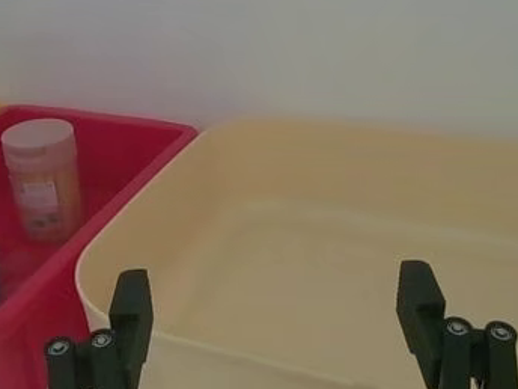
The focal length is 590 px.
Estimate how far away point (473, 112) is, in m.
0.425
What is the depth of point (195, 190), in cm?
41.7
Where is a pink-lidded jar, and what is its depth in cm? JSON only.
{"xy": [39, 147], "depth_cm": 39.8}
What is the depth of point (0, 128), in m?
0.484
